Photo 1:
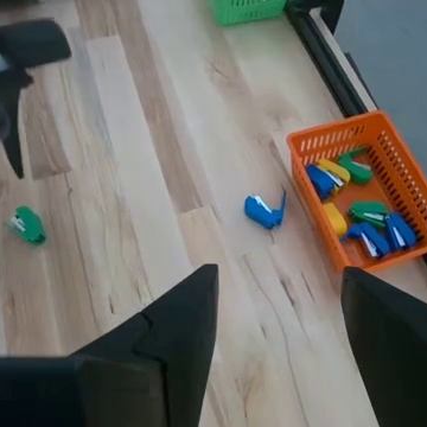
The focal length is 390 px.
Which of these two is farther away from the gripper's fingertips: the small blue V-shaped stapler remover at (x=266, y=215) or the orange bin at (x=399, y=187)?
the orange bin
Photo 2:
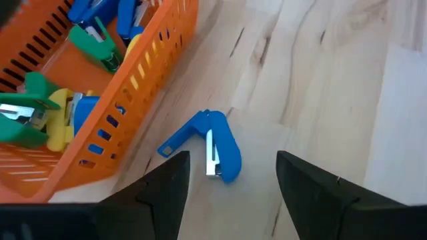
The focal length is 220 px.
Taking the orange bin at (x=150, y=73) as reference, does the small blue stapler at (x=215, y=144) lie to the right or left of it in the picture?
right
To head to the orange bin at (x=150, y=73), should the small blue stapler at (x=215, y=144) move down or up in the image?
up
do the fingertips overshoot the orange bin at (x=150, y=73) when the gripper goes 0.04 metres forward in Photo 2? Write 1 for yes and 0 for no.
1
